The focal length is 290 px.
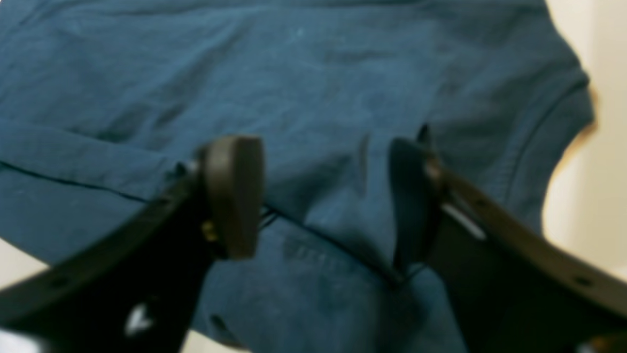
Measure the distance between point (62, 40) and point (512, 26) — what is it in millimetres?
421

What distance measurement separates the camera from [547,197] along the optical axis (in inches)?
6.15

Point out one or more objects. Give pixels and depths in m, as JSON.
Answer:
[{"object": "shirt", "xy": [325, 68], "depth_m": 0.224}]

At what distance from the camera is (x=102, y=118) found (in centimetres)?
26.1

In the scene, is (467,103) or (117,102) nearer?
(467,103)

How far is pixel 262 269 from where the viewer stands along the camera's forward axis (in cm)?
17.6

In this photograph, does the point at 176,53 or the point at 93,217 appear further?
the point at 176,53

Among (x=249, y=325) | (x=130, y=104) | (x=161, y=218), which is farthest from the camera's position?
(x=130, y=104)

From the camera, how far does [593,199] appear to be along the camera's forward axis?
0.150 meters

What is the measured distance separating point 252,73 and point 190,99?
0.185ft

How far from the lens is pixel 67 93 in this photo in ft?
0.938

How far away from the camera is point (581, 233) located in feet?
0.481

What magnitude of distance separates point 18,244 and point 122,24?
22.0 cm

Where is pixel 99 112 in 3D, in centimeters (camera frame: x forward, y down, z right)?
(26.5, -5.7, -18.9)

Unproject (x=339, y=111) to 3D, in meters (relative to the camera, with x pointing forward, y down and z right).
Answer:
(0.207, -0.046, 0.019)

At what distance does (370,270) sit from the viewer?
0.532 feet

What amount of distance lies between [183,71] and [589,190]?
0.988ft

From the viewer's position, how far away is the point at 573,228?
0.487 ft
